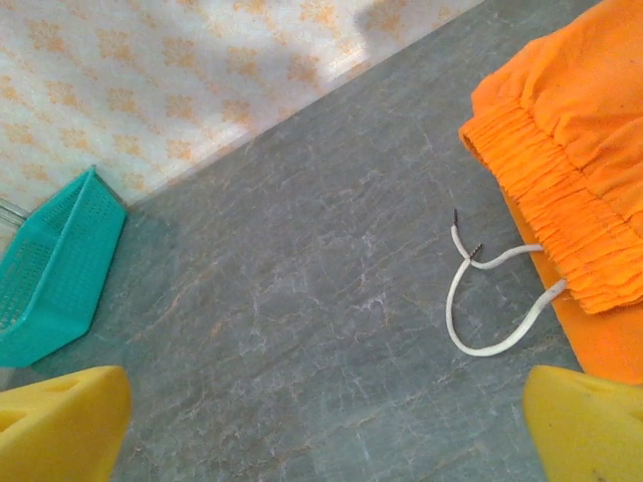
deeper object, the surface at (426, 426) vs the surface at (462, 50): the surface at (462, 50)
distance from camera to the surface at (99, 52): 59 cm
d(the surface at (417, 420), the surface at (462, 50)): 41 cm
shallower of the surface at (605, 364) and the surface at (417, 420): the surface at (605, 364)
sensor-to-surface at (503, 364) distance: 27 cm
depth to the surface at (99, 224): 72 cm
